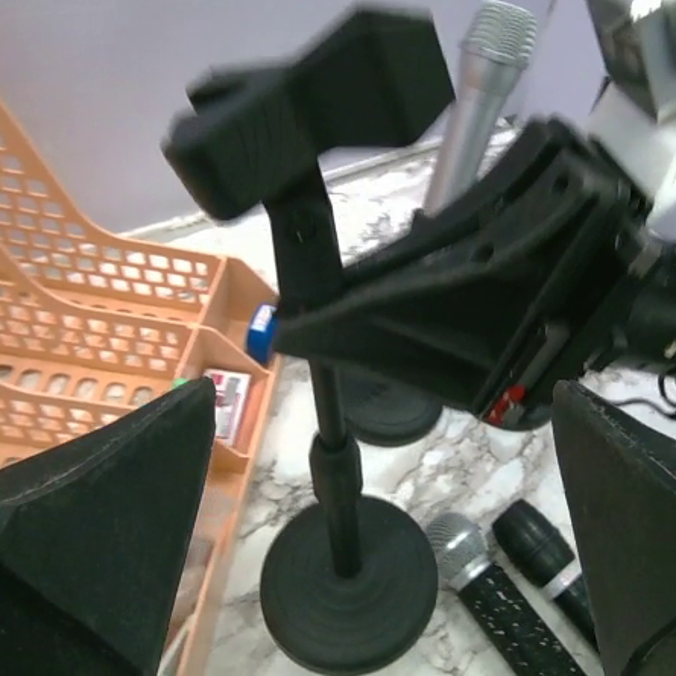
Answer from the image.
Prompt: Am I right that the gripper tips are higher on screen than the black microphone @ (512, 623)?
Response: Yes.

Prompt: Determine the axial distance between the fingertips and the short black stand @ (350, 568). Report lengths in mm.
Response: The forward offset of the short black stand @ (350, 568) from the gripper's fingertips along the approach axis is 32 mm.

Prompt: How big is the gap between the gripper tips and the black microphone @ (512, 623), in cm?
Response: Straight-line range from the fingertips to the black microphone @ (512, 623): 33.8 cm.

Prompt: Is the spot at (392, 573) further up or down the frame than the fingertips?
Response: The spot at (392, 573) is further down in the frame.

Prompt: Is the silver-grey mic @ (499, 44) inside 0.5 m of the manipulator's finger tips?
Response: yes

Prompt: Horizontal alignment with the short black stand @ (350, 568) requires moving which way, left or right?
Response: With respect to the fingers, the short black stand @ (350, 568) is located on the left.

